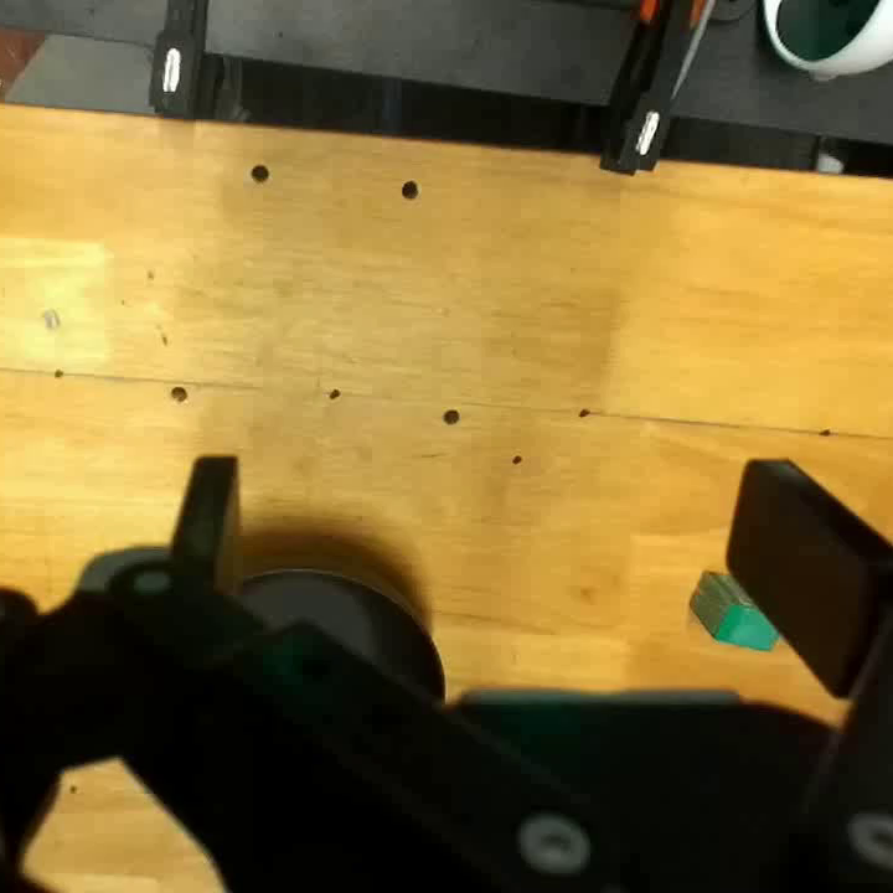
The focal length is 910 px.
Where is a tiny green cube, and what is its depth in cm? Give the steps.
Position in the image: (727, 612)
Opposite edges: (699, 580), (760, 650)
Span in the image = sqrt((760 - 699)^2 + (650 - 580)^2) = 93 px
Actual span: about 5.7 cm
Depth = focal length * actual span / span in the image = 910 * 5.7 / 93 = 55.8 cm
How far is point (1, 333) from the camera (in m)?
0.514
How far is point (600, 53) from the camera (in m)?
0.476
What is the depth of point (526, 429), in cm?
52.8
